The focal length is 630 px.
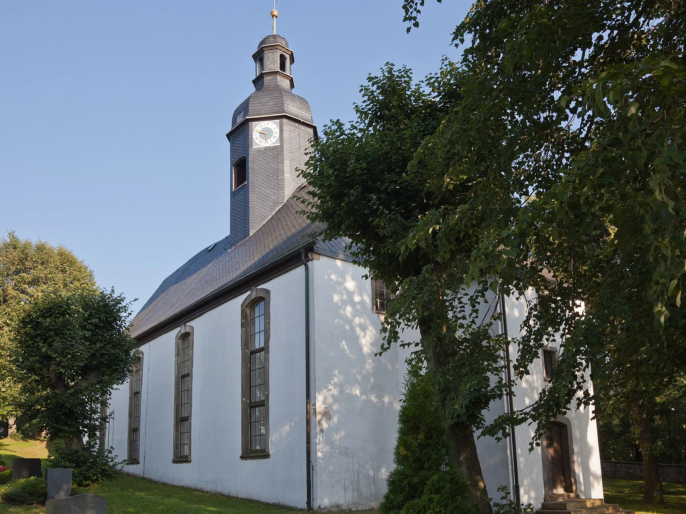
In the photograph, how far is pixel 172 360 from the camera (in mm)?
21809

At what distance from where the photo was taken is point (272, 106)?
23.1 m

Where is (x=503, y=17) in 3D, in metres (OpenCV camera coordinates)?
(1.94, -2.91, 7.59)

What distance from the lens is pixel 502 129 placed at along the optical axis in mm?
7136

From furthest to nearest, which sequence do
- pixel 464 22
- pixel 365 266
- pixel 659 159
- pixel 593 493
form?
pixel 593 493, pixel 365 266, pixel 464 22, pixel 659 159

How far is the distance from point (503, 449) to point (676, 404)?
13.9 m

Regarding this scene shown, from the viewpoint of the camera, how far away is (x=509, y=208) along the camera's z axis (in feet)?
22.8

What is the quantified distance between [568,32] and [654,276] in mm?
3757

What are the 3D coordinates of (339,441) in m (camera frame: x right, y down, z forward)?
(-0.08, 4.19, 14.31)

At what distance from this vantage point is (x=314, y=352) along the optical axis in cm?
1448

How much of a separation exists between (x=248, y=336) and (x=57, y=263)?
2748 cm

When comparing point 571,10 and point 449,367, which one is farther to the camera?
point 449,367

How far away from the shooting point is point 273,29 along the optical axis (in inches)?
1017

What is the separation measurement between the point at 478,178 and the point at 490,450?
7.85 meters

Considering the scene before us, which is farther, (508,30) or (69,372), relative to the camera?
(69,372)

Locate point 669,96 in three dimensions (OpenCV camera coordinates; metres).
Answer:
(2.11, -1.04, 4.05)

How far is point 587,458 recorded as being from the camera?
1821 cm

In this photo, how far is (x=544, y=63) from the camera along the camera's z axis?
21.9ft

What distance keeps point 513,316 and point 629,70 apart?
1319 centimetres

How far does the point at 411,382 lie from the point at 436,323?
3.47 ft

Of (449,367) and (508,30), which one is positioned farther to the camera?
(449,367)

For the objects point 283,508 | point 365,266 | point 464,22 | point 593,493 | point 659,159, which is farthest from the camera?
point 593,493

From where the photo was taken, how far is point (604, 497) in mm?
21099
